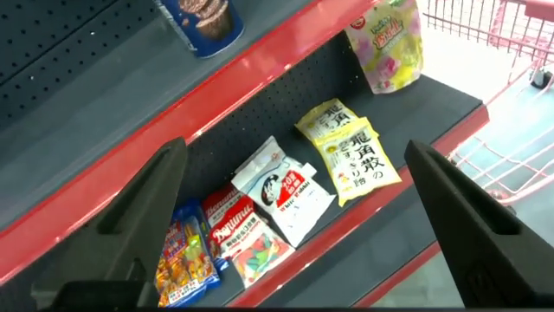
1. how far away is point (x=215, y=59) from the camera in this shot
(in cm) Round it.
30
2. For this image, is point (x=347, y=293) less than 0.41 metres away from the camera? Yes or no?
no
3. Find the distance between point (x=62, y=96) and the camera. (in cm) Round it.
46
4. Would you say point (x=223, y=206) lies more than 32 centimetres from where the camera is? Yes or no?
yes
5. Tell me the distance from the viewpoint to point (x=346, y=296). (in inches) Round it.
35
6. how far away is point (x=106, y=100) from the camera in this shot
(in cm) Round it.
36
